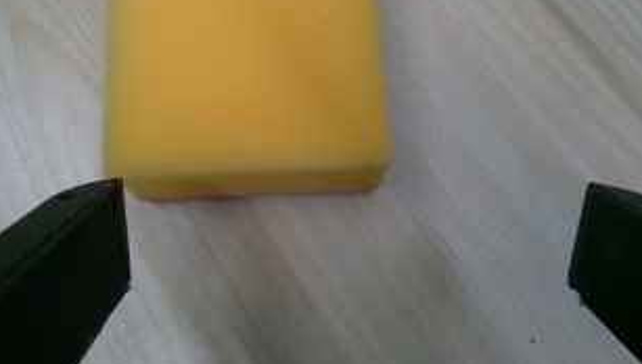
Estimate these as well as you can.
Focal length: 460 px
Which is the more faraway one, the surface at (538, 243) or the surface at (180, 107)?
The surface at (538, 243).
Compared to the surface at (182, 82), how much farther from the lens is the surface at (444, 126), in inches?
Roughly 1.2 inches.
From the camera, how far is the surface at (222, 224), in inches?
Roughly 5.2 inches.
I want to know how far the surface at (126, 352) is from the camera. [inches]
Roughly 5.0 inches.
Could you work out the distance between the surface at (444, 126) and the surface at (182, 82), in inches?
Roughly 3.1 inches.
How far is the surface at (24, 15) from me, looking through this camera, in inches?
Roughly 5.6 inches.
